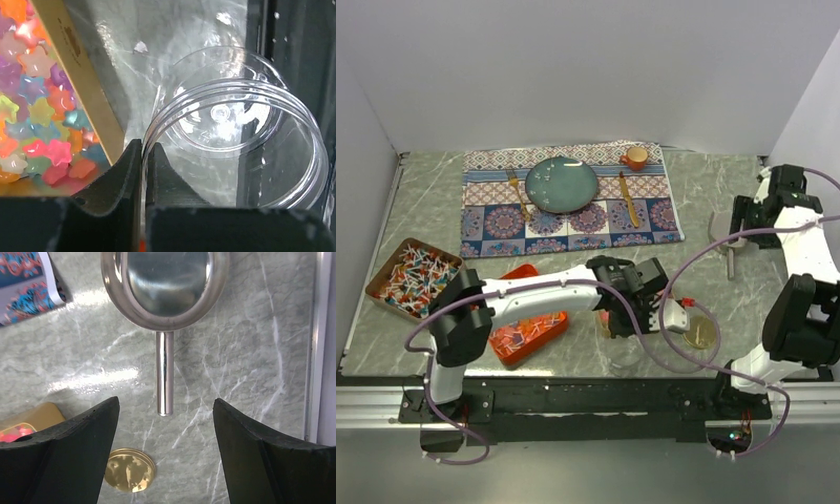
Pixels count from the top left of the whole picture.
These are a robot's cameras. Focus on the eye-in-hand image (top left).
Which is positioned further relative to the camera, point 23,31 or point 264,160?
point 264,160

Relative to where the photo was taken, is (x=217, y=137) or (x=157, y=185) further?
(x=217, y=137)

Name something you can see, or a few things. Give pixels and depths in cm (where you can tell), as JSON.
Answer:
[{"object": "black rail", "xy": [329, 42], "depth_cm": 20.6}, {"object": "clear empty jar", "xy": [238, 133]}]

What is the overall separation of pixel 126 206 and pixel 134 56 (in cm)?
15.0

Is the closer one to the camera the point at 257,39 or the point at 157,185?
the point at 157,185

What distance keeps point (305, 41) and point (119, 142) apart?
0.152 metres

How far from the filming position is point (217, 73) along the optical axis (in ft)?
0.698

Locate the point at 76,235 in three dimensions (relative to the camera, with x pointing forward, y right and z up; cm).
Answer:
(4.0, -1.2, -1.5)

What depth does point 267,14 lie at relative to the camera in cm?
19.7

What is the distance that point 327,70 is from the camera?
216 mm

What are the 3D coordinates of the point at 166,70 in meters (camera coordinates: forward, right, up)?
(0.212, -0.001, 0.040)

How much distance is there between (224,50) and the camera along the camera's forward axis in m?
0.208

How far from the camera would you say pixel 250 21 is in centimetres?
19.9

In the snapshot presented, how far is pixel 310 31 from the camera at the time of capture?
0.202 metres

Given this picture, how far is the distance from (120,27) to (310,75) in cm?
14.0

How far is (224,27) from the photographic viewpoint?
0.656 feet

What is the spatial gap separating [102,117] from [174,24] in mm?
79

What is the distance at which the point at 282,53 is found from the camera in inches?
8.25
